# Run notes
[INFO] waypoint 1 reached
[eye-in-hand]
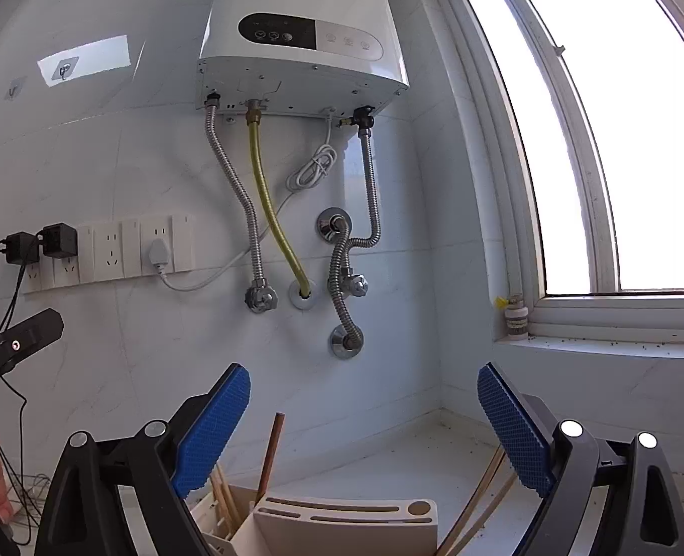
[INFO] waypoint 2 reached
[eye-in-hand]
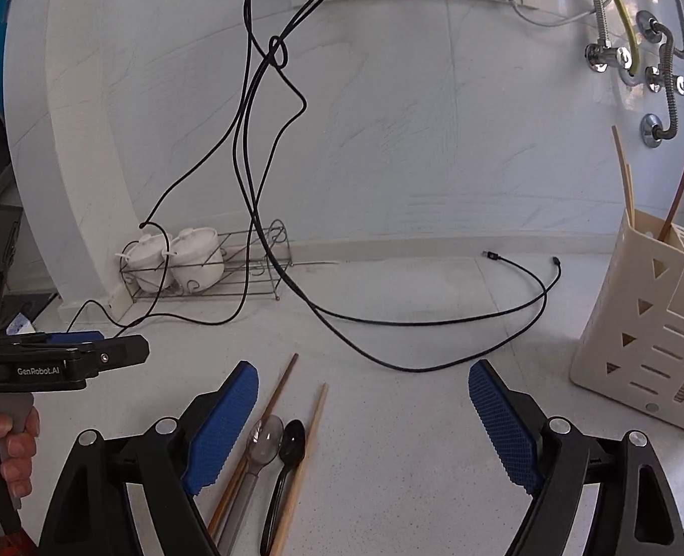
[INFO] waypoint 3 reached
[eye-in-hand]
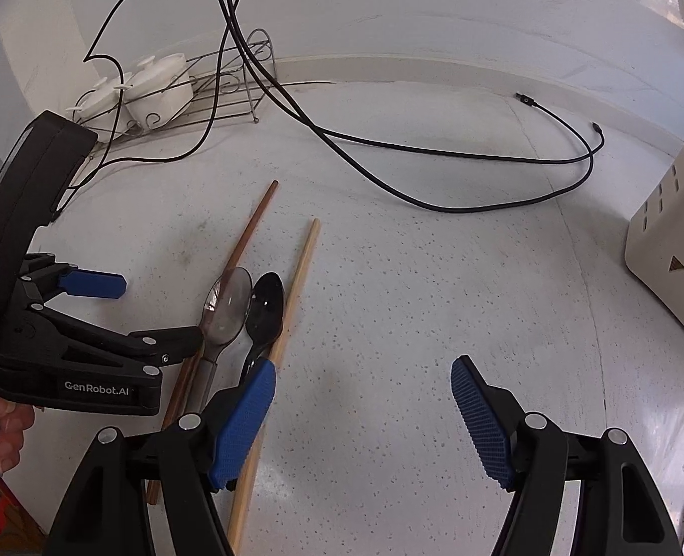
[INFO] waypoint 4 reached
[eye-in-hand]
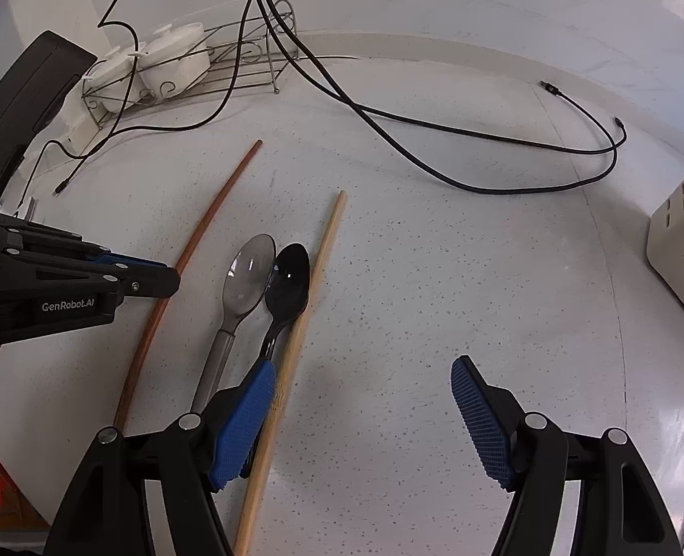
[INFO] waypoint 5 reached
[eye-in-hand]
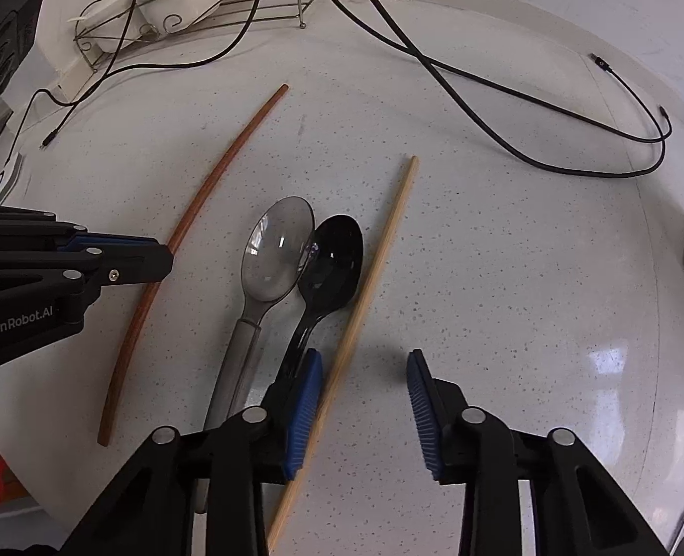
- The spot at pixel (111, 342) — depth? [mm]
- The depth is 138 mm.
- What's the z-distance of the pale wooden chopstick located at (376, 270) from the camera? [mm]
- That's 139 mm.
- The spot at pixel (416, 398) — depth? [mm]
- That's 103 mm.
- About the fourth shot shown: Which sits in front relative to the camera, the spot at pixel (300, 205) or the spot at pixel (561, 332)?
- The spot at pixel (561, 332) is closest.
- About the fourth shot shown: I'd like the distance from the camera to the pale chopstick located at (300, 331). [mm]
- 161 mm from the camera.
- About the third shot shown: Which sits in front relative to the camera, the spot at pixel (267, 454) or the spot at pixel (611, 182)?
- The nearer one is the spot at pixel (267, 454).
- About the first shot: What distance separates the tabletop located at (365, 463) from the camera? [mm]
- Maybe 519 mm.
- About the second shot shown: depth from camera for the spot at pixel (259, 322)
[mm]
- About 398 mm.
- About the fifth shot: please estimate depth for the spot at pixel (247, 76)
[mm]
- 190 mm.
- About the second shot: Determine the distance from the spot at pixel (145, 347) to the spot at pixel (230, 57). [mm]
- Close to 405 mm.
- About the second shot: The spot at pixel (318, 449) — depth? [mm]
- The spot at pixel (318, 449) sits about 236 mm away.
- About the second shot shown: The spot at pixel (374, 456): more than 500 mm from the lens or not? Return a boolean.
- false
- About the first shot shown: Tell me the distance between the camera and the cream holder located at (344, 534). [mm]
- The depth is 186 mm.
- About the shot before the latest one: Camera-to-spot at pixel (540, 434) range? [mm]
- Roughly 61 mm from the viewpoint.
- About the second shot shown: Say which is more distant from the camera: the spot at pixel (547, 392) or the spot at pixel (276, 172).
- The spot at pixel (276, 172), I'd say.
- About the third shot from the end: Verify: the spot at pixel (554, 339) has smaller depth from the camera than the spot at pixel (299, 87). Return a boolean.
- true
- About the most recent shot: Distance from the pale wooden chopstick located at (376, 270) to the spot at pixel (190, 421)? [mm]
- Best guess: 116 mm.
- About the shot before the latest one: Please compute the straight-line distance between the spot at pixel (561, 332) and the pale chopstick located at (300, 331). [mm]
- About 152 mm apart.
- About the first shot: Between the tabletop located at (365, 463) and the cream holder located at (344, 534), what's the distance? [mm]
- I'd say 368 mm.
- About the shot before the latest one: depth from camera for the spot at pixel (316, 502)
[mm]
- Its depth is about 121 mm.
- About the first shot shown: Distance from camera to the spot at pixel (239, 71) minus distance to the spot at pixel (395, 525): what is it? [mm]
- Something like 174 mm.
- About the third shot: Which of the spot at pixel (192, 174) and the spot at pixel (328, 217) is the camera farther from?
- That's the spot at pixel (192, 174).
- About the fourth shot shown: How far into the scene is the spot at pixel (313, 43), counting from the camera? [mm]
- 304 mm from the camera.
